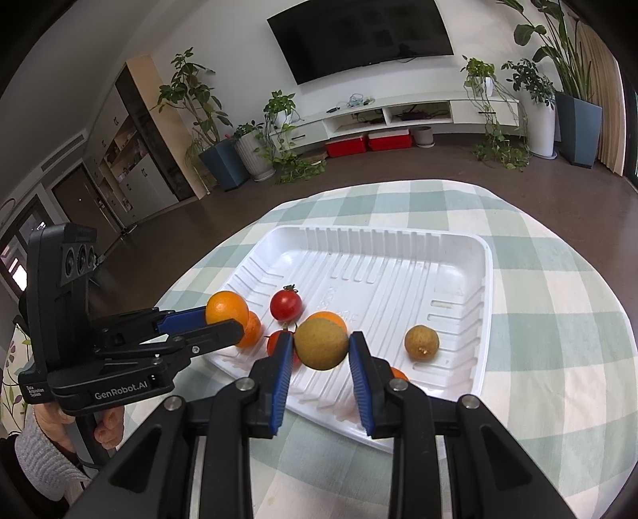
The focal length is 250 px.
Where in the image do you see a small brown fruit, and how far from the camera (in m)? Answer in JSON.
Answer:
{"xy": [421, 341], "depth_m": 0.154}

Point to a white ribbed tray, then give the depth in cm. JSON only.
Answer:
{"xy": [458, 272], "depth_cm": 21.4}

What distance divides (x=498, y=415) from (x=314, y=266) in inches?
9.74

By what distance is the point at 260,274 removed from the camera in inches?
12.41

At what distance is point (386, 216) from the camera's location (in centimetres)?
32.0

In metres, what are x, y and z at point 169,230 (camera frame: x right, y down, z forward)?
(-1.765, -0.539, 2.455)

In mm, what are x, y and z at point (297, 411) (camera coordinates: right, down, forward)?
(-15, 89, 145)

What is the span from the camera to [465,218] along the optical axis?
26.0cm

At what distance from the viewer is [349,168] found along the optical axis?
1828 mm

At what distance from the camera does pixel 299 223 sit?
15.12 inches

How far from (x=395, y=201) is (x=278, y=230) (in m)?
0.18

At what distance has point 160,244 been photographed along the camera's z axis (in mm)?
2281

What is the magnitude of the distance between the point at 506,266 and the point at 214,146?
8.420ft

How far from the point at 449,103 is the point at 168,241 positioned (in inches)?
112.69

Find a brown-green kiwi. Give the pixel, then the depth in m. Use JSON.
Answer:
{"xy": [321, 343], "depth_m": 0.114}

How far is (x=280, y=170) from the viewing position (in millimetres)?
2297

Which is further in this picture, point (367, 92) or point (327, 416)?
point (367, 92)

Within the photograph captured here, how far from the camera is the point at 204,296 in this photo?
330 millimetres

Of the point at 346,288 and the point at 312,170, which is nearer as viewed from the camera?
the point at 346,288

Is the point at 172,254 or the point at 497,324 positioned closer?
the point at 497,324
